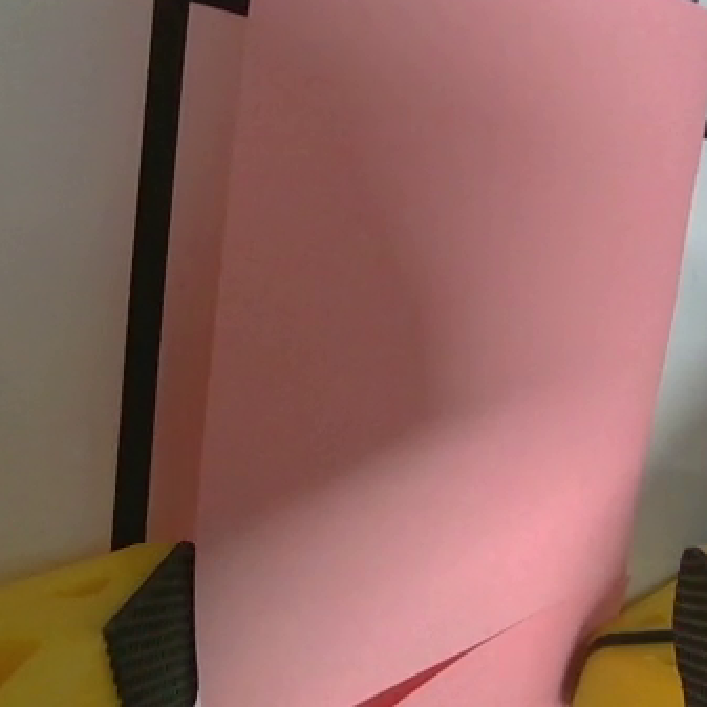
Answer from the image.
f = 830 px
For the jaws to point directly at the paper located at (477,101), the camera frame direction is up.
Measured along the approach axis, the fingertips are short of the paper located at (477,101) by 0.04 m.
